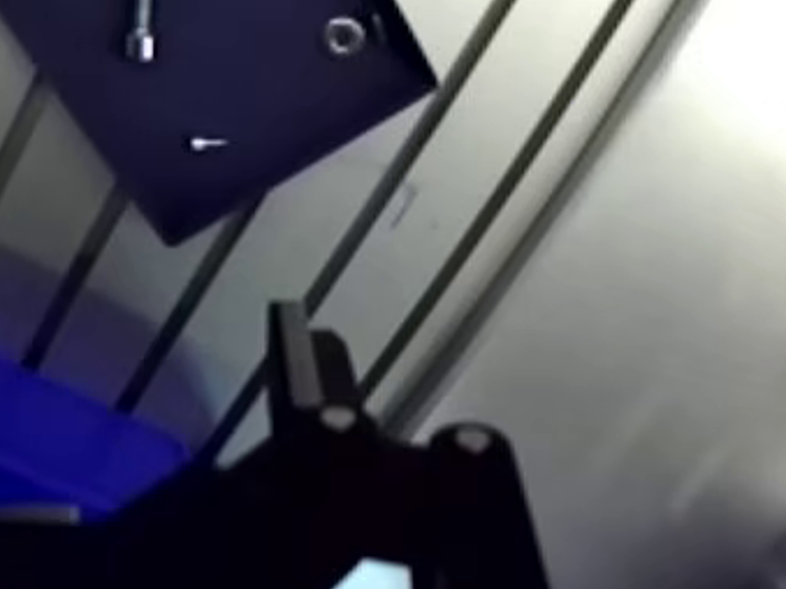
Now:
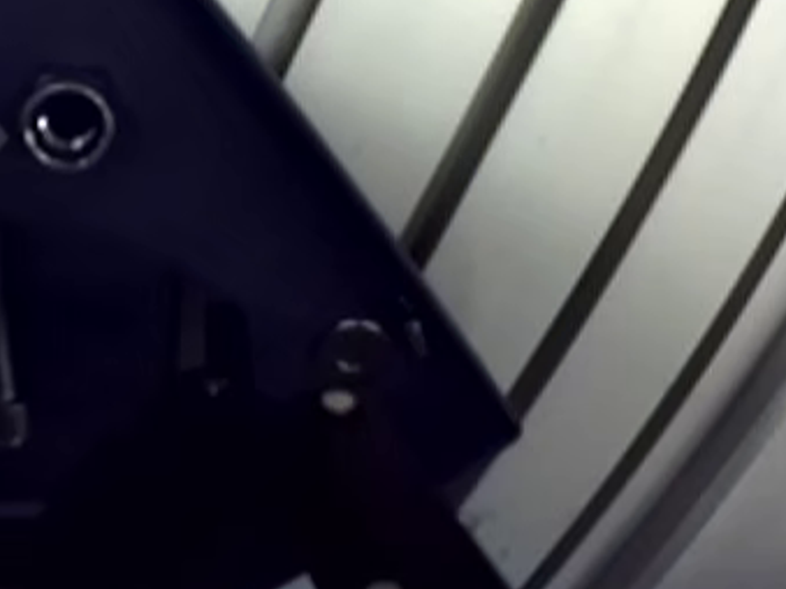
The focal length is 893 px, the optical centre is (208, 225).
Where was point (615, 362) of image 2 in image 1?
[508, 83]
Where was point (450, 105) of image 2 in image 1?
out of view
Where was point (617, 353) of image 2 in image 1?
[509, 77]
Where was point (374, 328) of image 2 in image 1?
[356, 26]
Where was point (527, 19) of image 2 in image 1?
out of view
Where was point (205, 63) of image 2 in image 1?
out of view
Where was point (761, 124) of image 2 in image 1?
out of view
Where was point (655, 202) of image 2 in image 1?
out of view
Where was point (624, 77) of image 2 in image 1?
out of view
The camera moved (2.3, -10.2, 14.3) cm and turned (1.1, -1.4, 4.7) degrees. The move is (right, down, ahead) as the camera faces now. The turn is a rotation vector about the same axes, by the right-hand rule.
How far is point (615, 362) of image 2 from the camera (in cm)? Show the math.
Match in image 1: (508, 83)
Lens distortion: too large to triangulate
Estimated depth ≈ 21.9 cm
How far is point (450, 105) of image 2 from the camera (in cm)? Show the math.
Match in image 1: out of view, so can't triangulate
Estimated depth ≈ 18.7 cm
